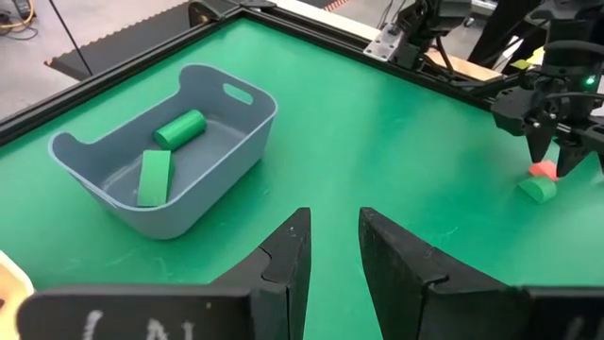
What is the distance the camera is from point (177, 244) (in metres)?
0.322

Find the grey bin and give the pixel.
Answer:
(236, 142)

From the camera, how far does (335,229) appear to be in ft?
1.185

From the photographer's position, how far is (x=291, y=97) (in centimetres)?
51.2

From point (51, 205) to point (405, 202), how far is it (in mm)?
414

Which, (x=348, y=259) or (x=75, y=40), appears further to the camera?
(x=75, y=40)

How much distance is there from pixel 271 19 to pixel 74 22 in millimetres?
2398

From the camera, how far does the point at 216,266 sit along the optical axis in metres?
0.312

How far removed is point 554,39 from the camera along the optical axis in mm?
335

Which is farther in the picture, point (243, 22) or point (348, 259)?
point (243, 22)

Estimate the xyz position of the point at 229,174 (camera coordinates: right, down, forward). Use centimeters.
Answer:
(-8.1, 0.1, 33.3)

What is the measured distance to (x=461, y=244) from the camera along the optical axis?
36.8cm

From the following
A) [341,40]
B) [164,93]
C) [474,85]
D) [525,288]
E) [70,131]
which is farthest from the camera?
[341,40]

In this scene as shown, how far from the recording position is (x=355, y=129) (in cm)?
48.1

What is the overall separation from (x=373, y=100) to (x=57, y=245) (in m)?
0.481

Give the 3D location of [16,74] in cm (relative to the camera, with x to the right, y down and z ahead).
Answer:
(-169.4, -58.1, 178.3)

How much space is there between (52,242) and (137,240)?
0.262ft

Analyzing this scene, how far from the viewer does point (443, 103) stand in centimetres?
56.5
